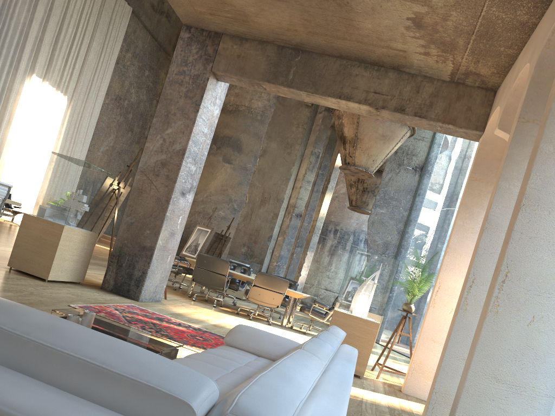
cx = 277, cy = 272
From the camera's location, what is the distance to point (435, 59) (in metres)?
5.50

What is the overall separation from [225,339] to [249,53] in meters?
4.62

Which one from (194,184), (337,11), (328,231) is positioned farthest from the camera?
(328,231)

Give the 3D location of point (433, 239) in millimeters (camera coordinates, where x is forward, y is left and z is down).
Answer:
(43523, -14288, -2988)

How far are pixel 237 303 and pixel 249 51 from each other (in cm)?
594

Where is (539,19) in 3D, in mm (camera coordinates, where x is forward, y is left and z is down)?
(4320, -2377, -2293)

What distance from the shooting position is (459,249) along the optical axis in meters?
5.82

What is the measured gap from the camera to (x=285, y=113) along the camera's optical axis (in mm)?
13493

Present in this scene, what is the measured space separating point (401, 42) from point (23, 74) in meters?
12.7

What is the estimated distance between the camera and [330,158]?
14.3 metres

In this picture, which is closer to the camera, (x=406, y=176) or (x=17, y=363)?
(x=17, y=363)

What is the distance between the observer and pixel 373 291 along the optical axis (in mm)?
33027

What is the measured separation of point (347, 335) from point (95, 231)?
51894 mm

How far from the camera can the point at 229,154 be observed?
20.6 metres

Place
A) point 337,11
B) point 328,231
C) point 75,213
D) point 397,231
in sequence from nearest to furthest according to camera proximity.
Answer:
point 337,11, point 397,231, point 328,231, point 75,213

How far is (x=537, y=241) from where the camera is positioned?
9.75 ft

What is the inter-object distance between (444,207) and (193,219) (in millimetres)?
31315

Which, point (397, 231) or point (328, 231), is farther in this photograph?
point (328, 231)

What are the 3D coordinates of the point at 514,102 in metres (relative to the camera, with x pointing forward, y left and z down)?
(4.82, -2.40, -1.72)

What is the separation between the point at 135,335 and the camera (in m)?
3.30

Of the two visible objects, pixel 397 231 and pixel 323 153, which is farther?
pixel 323 153

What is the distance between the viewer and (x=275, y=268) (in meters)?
12.4

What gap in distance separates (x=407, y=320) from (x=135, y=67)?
32.9 metres
